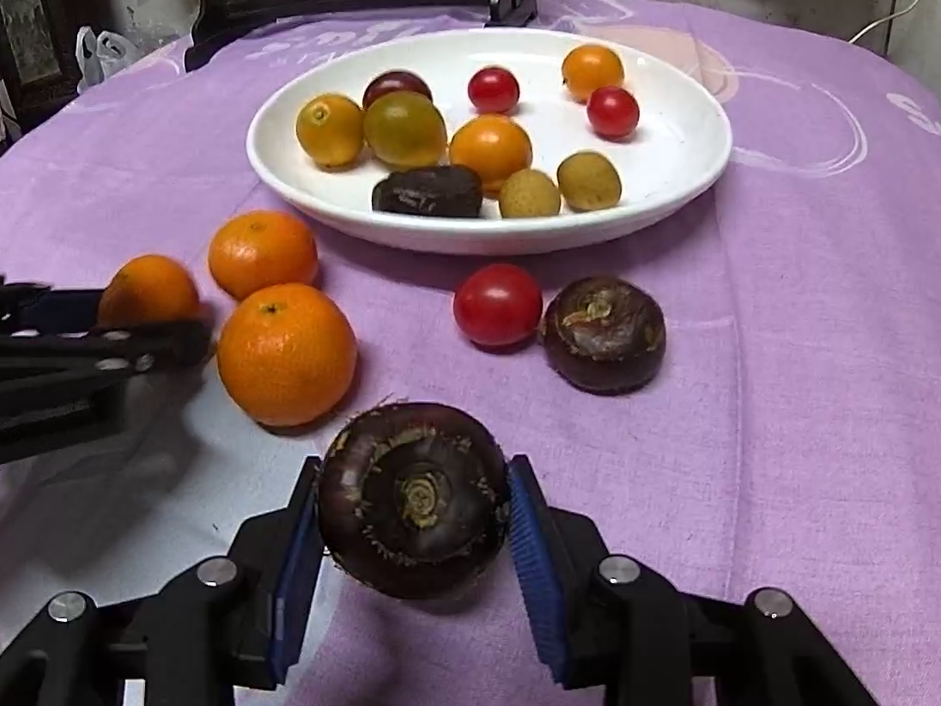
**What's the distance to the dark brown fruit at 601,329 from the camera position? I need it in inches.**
6.2 inches, roughly.

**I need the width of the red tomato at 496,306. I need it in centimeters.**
Around 3.0 centimeters across.

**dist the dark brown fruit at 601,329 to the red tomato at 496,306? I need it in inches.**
I get 1.4 inches.

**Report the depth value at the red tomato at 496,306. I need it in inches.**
Close to 6.7 inches.

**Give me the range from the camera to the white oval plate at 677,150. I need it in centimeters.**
Around 24.4 centimeters.

